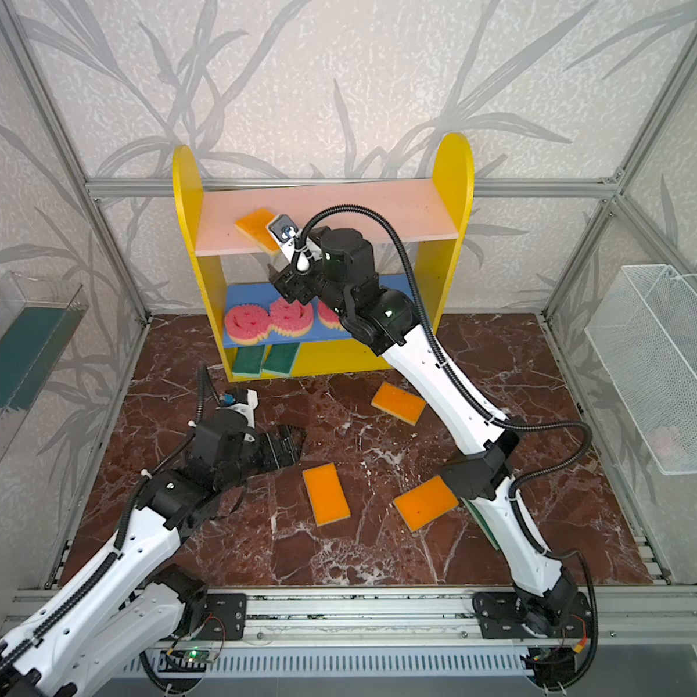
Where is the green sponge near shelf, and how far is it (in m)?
(248, 359), 1.097 m
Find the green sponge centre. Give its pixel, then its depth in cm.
(280, 362), 109.5 cm
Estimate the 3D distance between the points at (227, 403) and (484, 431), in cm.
39.2
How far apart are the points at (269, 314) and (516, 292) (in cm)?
73.3
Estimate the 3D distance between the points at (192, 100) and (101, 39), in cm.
17.0
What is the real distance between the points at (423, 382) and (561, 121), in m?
0.698
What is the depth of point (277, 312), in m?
0.989
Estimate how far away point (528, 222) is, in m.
1.066
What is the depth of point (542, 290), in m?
1.228
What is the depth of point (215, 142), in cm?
90.8
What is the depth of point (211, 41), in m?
0.772
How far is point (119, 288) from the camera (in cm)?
115.7
